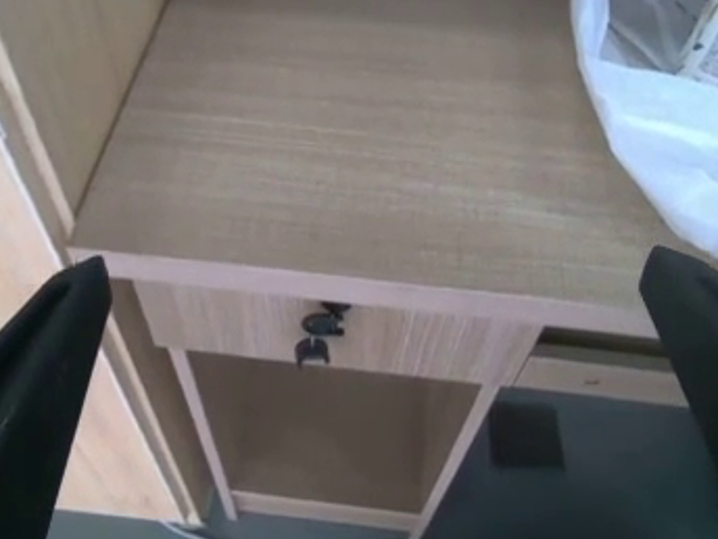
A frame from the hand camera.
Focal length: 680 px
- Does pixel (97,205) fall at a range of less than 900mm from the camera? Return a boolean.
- true
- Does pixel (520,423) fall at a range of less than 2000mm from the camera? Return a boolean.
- true
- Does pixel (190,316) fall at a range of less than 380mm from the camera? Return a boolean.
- false
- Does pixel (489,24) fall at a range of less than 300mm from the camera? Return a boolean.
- false
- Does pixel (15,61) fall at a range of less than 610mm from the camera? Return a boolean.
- true
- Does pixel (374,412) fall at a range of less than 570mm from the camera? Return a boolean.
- false
